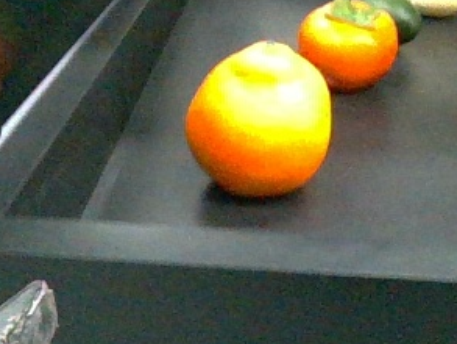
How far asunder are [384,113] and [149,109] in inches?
7.44

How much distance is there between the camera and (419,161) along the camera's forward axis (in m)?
0.43

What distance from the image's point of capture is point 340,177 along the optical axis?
16.02 inches

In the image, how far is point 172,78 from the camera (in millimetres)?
543

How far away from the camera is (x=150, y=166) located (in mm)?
408

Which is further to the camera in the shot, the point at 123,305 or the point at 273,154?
the point at 273,154

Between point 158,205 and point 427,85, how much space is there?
30.5 centimetres

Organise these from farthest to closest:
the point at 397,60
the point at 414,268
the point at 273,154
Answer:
the point at 397,60 > the point at 273,154 > the point at 414,268

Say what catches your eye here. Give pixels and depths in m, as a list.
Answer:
- smooth orange fruit (261, 119): 0.353 m

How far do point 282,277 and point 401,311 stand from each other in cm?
4.7

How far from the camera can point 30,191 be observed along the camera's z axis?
11.05 inches

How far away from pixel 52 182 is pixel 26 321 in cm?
22.6

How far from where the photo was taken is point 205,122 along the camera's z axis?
14.40 inches

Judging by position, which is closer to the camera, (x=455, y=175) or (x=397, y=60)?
(x=455, y=175)

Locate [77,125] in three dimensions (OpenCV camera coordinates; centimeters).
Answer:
(-8.3, -2.5, 34.5)

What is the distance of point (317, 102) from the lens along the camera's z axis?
1.221 feet

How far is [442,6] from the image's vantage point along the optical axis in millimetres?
701

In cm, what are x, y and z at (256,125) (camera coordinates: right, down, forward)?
(1.6, -2.6, 35.3)
